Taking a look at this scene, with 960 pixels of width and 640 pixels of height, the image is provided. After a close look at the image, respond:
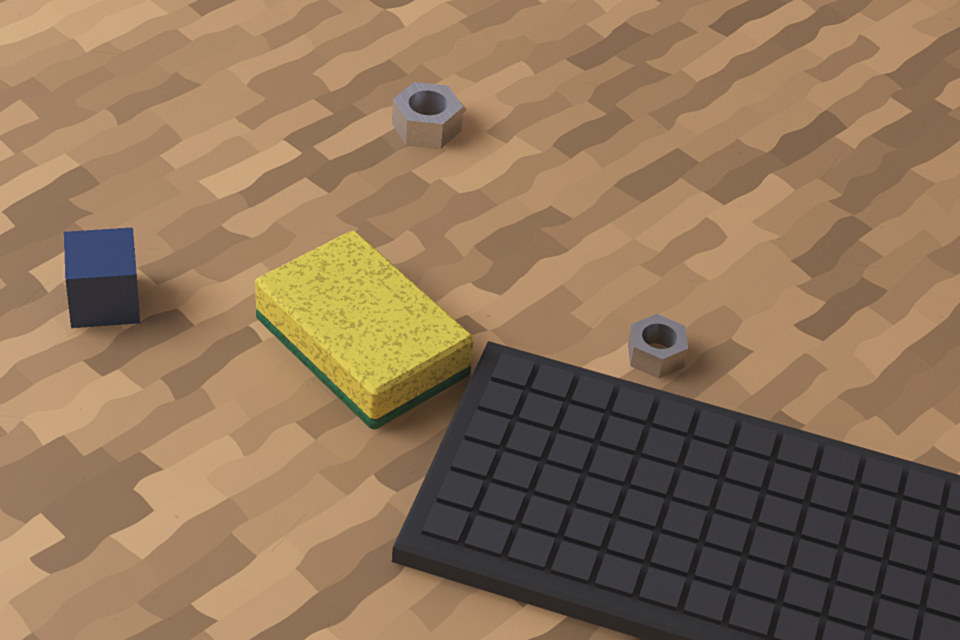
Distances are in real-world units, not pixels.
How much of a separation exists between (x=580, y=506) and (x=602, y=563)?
0.106 ft

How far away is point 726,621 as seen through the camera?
0.80 metres

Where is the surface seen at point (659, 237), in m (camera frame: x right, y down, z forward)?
(0.091, -0.042, 0.981)

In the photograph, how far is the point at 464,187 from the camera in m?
1.00

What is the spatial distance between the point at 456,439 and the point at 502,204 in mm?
174

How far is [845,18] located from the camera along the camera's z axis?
1.12m

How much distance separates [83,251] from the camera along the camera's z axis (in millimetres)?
900

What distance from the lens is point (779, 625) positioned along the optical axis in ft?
2.61

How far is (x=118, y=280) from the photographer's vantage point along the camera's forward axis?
0.89m

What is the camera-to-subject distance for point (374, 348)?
877 millimetres

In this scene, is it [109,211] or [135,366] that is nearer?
[135,366]

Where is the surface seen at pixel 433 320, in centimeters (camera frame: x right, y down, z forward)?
(-2.1, 0.0, 89.2)

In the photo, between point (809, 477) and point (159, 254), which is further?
point (159, 254)

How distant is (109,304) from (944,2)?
1.760ft

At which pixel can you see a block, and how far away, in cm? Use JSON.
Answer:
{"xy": [101, 277], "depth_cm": 88.9}

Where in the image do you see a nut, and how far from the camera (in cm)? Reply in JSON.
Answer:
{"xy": [660, 335], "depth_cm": 92.4}

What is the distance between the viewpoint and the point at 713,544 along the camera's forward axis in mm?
824

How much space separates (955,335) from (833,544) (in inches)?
6.61

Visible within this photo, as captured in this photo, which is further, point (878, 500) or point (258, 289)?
point (258, 289)
